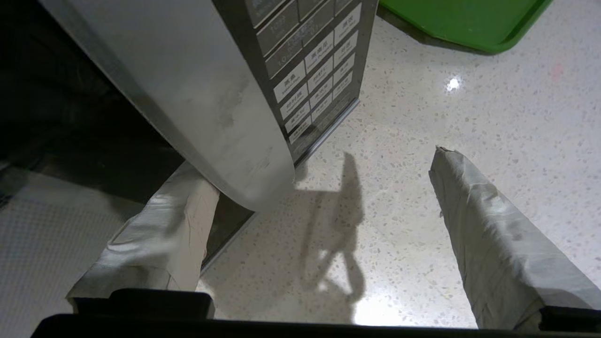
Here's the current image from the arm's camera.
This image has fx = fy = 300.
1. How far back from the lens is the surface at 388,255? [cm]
about 27.6cm
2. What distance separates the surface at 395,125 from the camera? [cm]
about 31.3cm
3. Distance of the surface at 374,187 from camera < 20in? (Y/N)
Y
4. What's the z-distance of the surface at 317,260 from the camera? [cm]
about 27.8cm
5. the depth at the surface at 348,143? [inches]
about 12.2in
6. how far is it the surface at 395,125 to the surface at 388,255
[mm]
about 131mm
